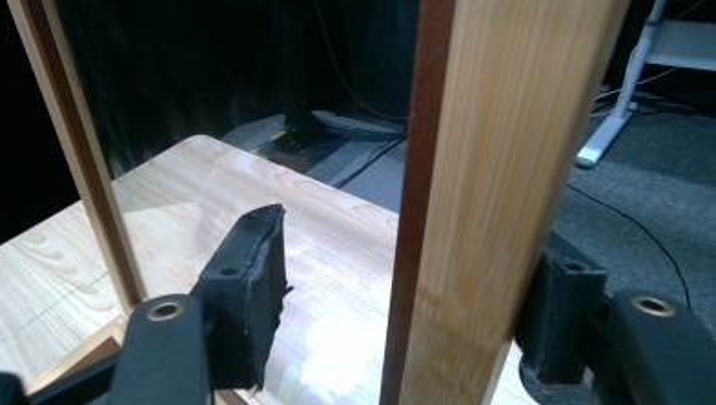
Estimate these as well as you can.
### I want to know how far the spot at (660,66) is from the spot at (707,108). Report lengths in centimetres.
24.8 cm

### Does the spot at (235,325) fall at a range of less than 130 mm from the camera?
yes

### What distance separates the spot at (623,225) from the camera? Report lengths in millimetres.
1209 mm

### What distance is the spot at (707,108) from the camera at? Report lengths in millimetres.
1591 mm

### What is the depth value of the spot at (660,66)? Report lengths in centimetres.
158.7 cm

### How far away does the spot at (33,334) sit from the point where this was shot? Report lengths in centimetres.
34.2 cm

